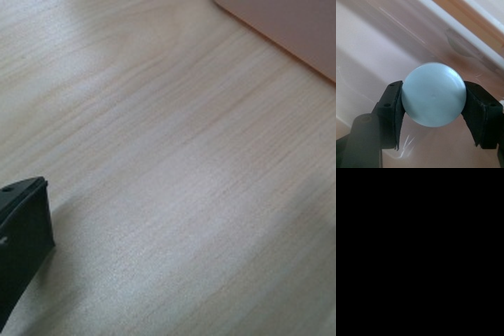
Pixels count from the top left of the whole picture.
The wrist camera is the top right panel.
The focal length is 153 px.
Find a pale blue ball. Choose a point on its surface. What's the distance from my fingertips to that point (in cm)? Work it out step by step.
Where the fingertips would meet: pixel (431, 92), depth: about 11.2 cm
Pale blue ball: pixel (432, 94), depth: about 8.9 cm
Ahead = object depth - fingertip depth = 8.9 - 11.2 = -2.3 cm
Right of the fingertips: about -0.1 cm
Down from the fingertips: about 0.0 cm
Distance = sqrt(ahead^2 + right^2 + down^2) = sqrt((-2.3)^2 + (-0.1)^2 + 0.0^2) = 2.3 cm
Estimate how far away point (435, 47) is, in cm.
17.8
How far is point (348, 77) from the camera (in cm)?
19.2
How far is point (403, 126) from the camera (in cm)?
20.1
